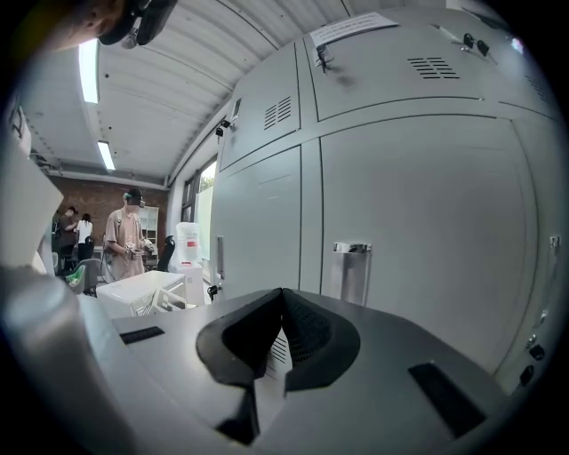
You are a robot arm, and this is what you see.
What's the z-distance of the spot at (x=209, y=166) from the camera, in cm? roughly 237.7 cm
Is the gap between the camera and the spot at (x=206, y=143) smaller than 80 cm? nope
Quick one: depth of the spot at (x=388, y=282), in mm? roughly 115 mm
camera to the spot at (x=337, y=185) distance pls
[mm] roughly 156 mm
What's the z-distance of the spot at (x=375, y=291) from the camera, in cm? roughly 12.1 cm
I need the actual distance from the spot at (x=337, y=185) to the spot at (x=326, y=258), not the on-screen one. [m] roughly 0.091 m
